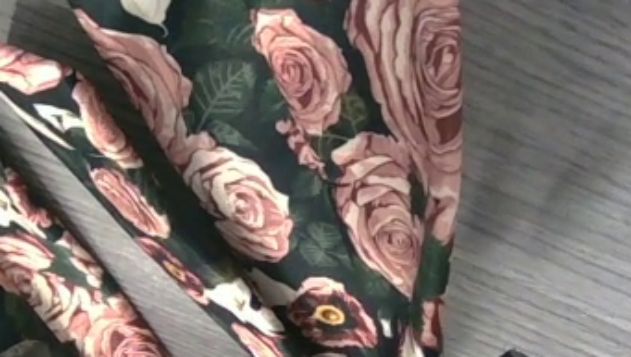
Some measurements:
Input: Let me know whether the spot at (515, 341) is farther from the camera than 90 millimeters. Yes or no?
Output: Yes
Input: Please tell me the depth of the spot at (339, 341) as seen from the camera. (in mm)
Output: 183 millimeters
Input: Please verify whether the lens is less than 88 millimeters from the spot at (171, 233). Yes or no?
Output: No
